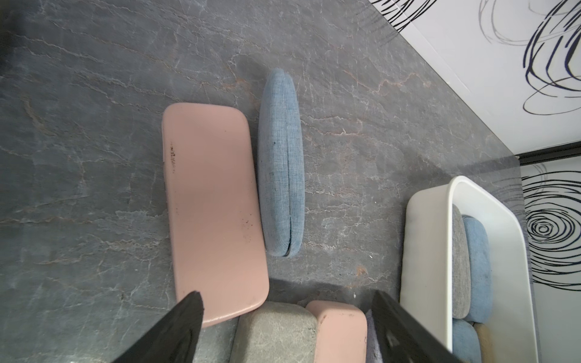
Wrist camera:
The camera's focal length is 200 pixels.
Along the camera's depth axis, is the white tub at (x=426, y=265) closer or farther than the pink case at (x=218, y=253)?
farther

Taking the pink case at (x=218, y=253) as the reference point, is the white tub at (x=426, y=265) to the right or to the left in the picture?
right

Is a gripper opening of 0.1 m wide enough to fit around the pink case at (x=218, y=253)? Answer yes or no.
yes

